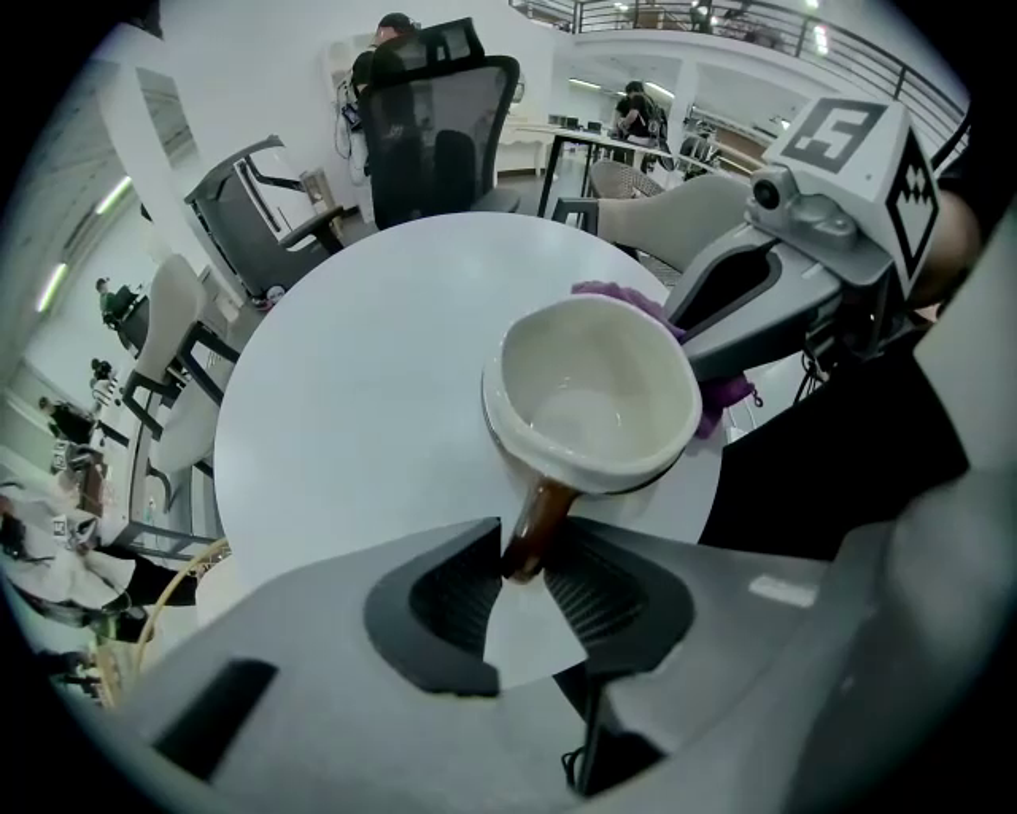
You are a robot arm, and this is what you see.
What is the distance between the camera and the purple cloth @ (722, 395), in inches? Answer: Looks like 5.3 in.
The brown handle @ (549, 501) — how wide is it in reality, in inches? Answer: That'd be about 0.5 in.
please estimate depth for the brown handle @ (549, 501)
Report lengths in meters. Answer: Somewhere near 0.075 m.
